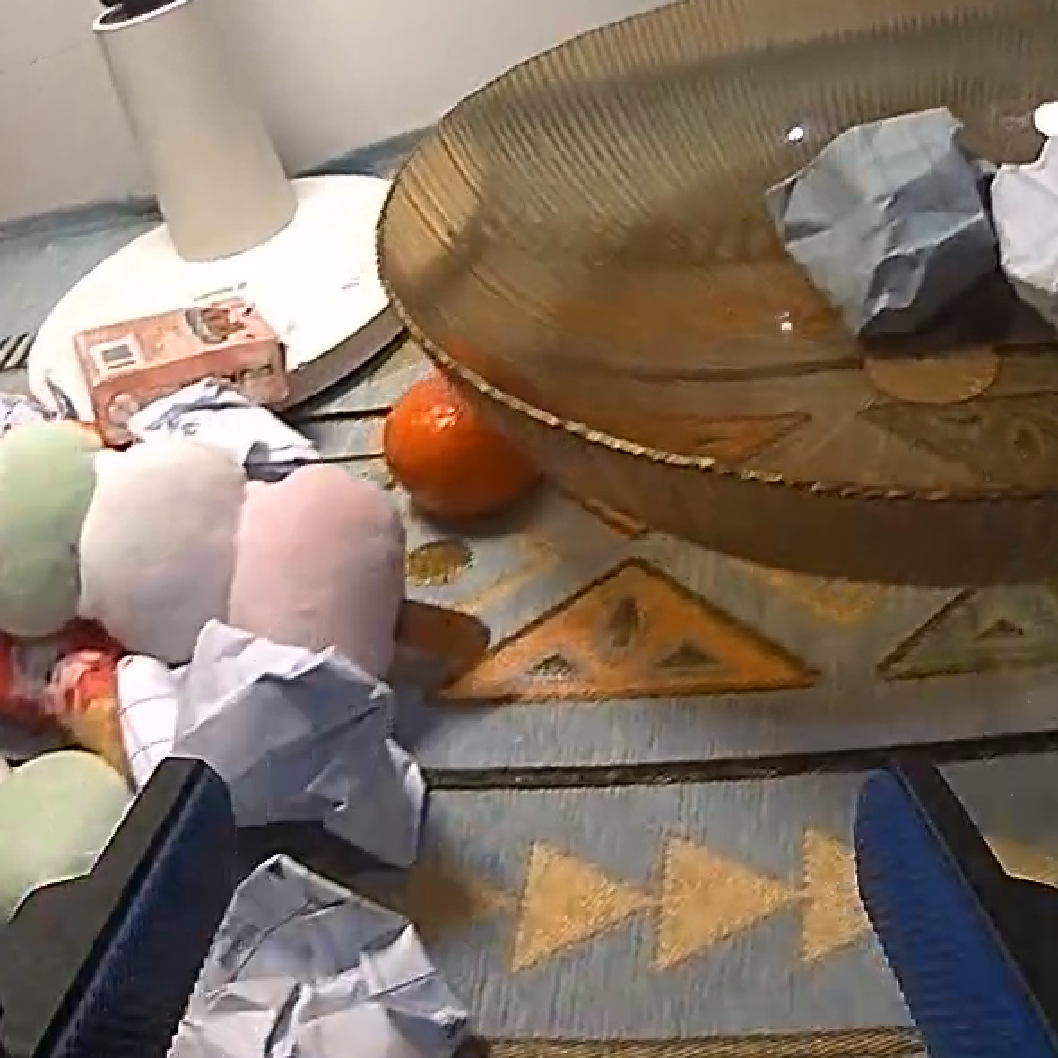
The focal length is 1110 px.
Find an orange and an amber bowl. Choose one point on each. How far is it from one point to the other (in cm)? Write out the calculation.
Orange: pixel (458, 468), depth ≈ 27.2 cm
Amber bowl: pixel (589, 259), depth ≈ 33.1 cm
Difference in the image plane ≈ 7.4 cm
Depth difference = 33.1 - 27.2 = 5.9 cm
Straight-line distance = √(difference in the image plane² + depth difference²) = √(7.4² + 5.9²) = 9.5 cm
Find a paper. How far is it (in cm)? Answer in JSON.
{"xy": [320, 1019], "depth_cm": 15.6}
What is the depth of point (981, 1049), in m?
0.079
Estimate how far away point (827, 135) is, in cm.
35.9
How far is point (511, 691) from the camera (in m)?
0.242
